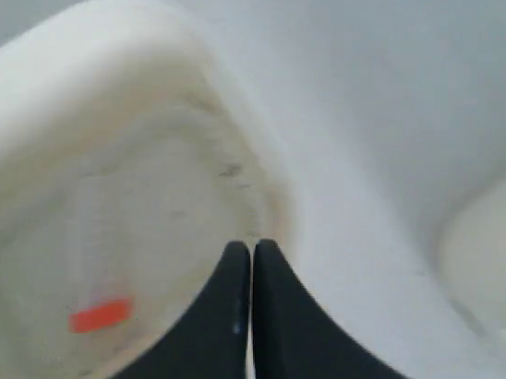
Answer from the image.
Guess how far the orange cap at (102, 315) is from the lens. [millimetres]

It's about 326 mm away.

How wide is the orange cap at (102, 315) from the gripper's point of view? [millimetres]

Roughly 15 mm.

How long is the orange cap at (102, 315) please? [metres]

Best guess, 0.045 m.

